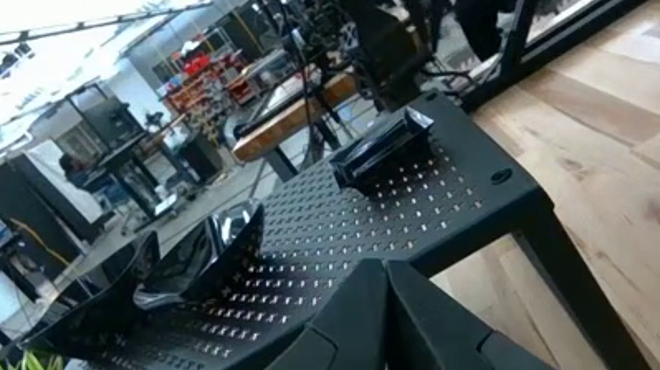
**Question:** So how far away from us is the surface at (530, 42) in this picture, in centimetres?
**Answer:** 74.7 centimetres

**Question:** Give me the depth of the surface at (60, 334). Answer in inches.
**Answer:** 13.8 inches

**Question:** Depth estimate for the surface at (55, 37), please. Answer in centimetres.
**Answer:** 437.5 centimetres

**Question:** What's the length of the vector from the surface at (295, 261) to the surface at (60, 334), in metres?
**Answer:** 0.176 metres

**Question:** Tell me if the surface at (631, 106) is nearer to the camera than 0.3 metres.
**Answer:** No

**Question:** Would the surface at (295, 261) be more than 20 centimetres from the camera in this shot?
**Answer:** Yes

